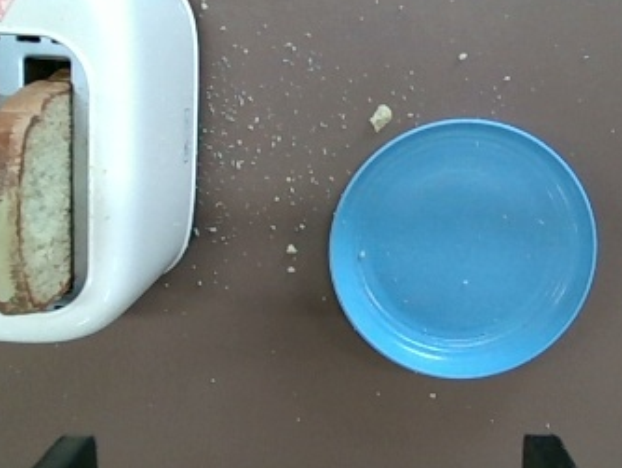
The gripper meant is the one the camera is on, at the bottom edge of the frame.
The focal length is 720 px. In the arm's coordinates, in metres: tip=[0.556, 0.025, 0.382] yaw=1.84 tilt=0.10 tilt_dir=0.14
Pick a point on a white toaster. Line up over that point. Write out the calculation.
White toaster: at (136, 96)
Where the gripper would land: (350, 165)
Offset right in the image ≈ -0.113 m
Offset up in the image ≈ 0.064 m
Image right, in the arm's axes = (cos(yaw), sin(yaw)) = (cos(1.84), sin(1.84)) = (-0.266, 0.964)
Image up, in the arm's axes = (-sin(yaw), cos(yaw)) = (-0.964, -0.266)
Move = offset right × image right + offset up × image up = -0.113 × (-0.266, 0.964) + 0.064 × (-0.964, -0.266) = (-0.032, -0.126) m
New position = tip + move = (0.556, 0.025) + (-0.032, -0.126) = (0.524, -0.101) m
Length of the move = √((-0.032)² + (-0.126)²) = 0.130 m
Lined up already (within 0.02 m)? 0.130 ≥ 0.02, so no
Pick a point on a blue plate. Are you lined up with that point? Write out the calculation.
Blue plate: at (462, 245)
Where the gripper would land: (350, 165)
Offset right in the image ≈ 0.084 m
Offset up in the image ≈ -0.061 m
Image right, in the arm's axes = (cos(yaw), sin(yaw)) = (cos(1.84), sin(1.84)) = (-0.266, 0.964)
Image up, in the arm's axes = (-sin(yaw), cos(yaw)) = (-0.964, -0.266)
Move = offset right × image right + offset up × image up = 0.084 × (-0.266, 0.964) + (-0.061) × (-0.964, -0.266) = (0.036, 0.097) m
New position = tip + move = (0.556, 0.025) + (0.036, 0.097) = (0.592, 0.122) m
Length of the move = √(0.036² + 0.097²) = 0.103 m
Lined up (within 0.02 m)? 0.103 ≥ 0.02, so no
